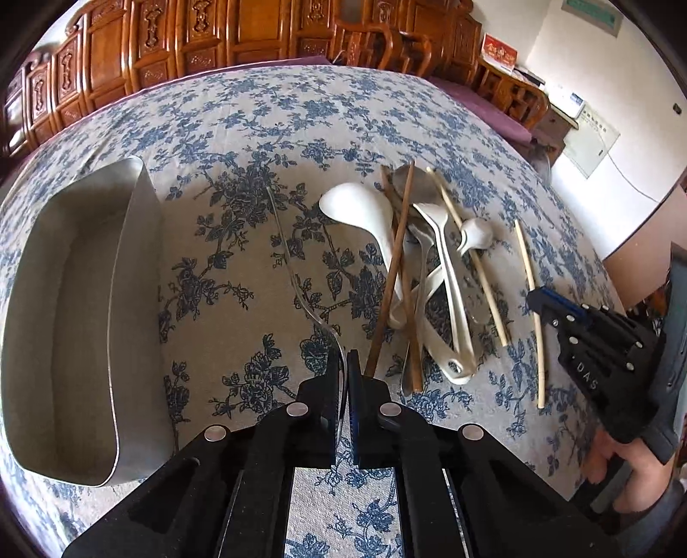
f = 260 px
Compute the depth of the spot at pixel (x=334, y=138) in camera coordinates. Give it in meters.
0.26 m
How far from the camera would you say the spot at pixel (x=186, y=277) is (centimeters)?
15 cm
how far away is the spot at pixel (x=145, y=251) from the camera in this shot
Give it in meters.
0.13 m
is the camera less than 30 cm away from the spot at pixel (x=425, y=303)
yes
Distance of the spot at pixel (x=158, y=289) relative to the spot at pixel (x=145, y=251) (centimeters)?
3 cm
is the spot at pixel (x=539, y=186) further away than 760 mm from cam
no
